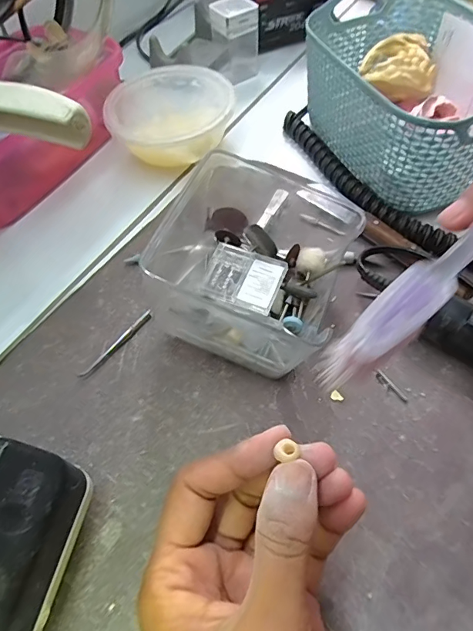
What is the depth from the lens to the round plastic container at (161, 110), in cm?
37.0
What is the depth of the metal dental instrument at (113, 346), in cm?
27.3
